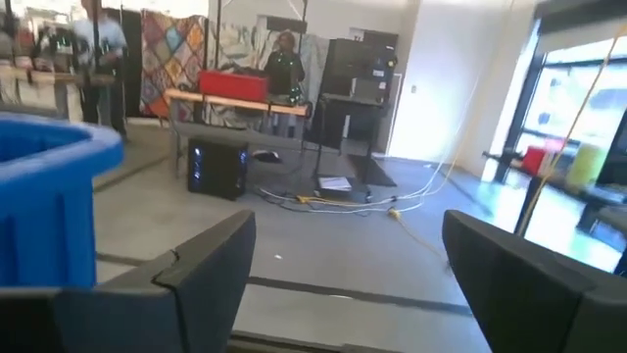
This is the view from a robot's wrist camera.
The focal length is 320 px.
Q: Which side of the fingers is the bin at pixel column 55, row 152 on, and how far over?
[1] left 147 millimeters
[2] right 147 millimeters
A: [1]
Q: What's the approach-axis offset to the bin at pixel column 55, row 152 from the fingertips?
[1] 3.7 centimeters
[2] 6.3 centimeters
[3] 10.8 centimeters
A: [2]
